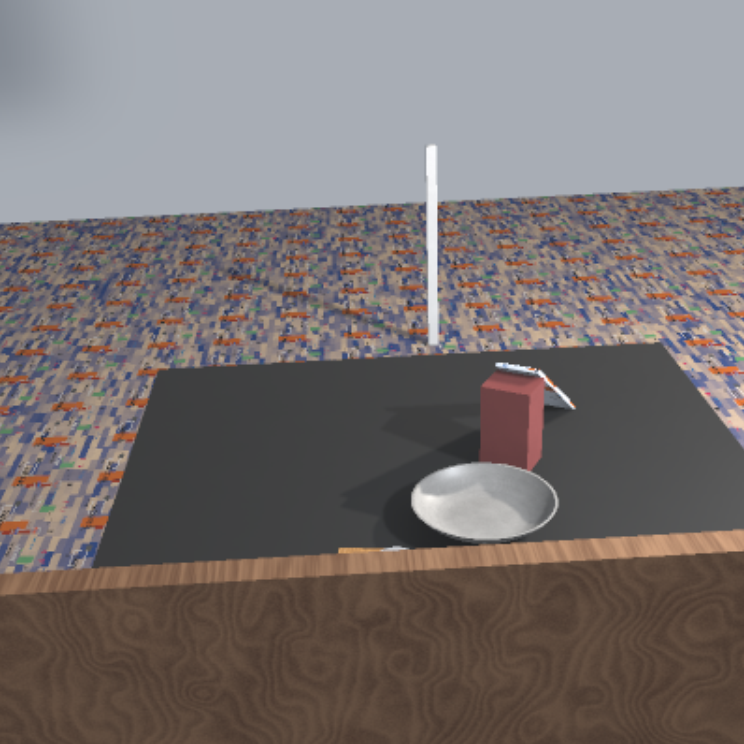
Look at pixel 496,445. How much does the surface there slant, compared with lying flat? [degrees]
90
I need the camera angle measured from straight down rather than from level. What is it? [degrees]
66
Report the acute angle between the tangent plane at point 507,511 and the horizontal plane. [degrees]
1
